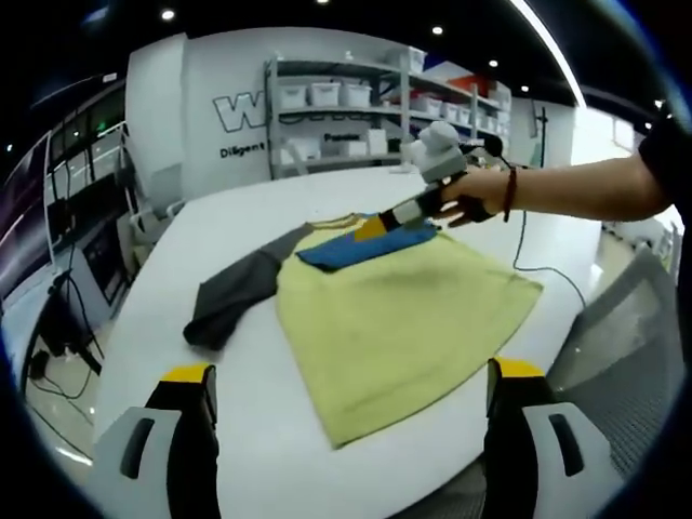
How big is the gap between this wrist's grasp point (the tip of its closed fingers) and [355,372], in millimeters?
95

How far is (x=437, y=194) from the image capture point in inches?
10.85

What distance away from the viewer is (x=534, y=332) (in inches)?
8.35

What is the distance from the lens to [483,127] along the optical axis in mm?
3134

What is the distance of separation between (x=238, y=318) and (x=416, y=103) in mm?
3386

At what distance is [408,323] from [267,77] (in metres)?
2.874

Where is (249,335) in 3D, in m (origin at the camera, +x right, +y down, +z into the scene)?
(-0.119, 0.090, 0.241)

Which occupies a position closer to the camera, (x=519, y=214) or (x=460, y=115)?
(x=519, y=214)

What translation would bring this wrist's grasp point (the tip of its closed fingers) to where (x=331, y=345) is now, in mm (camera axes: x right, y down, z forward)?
(-17, 40, 105)

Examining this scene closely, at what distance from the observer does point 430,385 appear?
0.181m

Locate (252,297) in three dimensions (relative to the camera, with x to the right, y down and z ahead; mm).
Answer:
(-132, 53, 288)

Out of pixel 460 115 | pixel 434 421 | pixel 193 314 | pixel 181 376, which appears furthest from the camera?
pixel 460 115

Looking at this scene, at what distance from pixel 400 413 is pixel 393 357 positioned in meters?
0.062

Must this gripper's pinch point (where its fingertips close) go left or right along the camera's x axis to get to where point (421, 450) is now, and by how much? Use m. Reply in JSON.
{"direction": "right", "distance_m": 0.058}

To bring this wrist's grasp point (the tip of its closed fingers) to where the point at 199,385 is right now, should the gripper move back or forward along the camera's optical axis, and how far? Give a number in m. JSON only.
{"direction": "back", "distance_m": 0.057}

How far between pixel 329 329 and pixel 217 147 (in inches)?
104.78

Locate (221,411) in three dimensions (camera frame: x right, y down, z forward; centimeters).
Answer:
(-12.1, 14.2, 15.4)

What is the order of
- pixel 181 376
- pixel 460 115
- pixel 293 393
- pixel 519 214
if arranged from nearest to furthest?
pixel 181 376
pixel 293 393
pixel 519 214
pixel 460 115

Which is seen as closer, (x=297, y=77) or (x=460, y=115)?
(x=297, y=77)

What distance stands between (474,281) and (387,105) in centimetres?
273.3

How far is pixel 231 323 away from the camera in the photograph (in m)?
0.246

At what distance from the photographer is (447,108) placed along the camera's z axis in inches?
100.40

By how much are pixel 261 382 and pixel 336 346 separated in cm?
8.8

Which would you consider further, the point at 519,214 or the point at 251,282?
the point at 519,214

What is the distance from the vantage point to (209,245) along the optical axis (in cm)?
45.3

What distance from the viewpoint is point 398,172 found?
1108mm

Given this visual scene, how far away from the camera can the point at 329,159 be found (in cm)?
219.6
